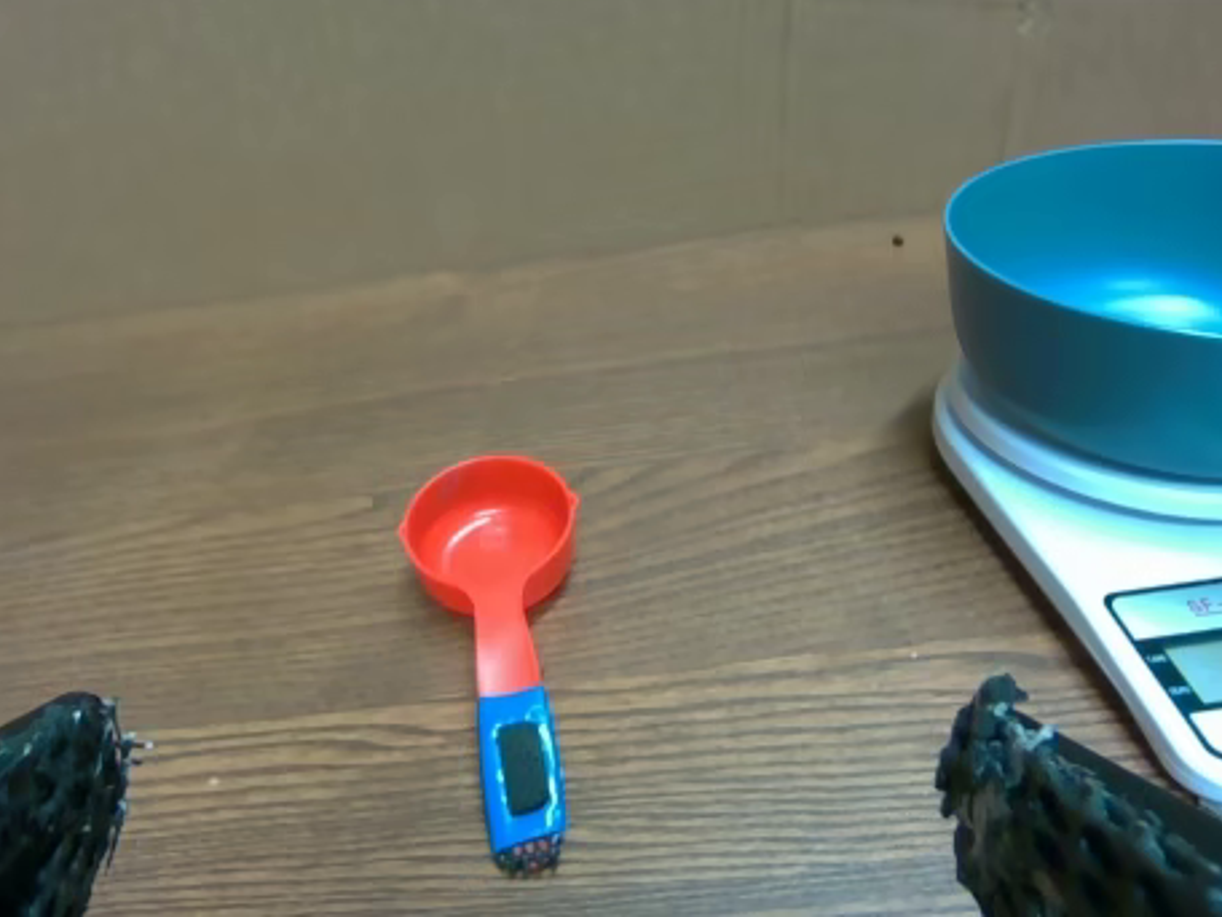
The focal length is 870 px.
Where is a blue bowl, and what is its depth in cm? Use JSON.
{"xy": [1177, 264], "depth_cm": 35.7}
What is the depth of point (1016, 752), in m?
0.085
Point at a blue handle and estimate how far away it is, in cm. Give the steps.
Position in the image: (518, 725)
Edges: (482, 785), (562, 775)
Size in pixels = √((562 - 482)² + (785 - 775)²) = 81 px
Physical size ≈ 2.3 cm
Distance from the camera = focal length × physical size / size in pixels = 870 × 2.3 / 81 = 24.7 cm
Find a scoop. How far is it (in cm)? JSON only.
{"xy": [486, 526], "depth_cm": 34.0}
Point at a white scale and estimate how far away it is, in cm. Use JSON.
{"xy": [1220, 583], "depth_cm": 26.5}
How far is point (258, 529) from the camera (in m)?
0.383
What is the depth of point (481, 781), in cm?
26.3
